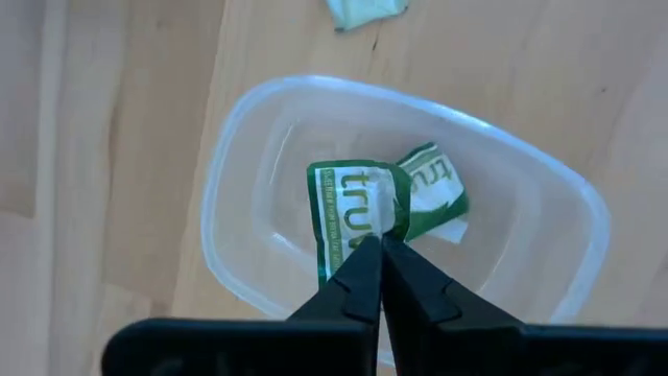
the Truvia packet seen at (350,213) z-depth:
0.113 metres
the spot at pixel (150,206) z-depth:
0.186 metres
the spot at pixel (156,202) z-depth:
0.186 metres
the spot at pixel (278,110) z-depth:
0.168 metres
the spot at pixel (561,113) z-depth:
0.153 metres
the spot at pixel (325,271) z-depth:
0.115 metres
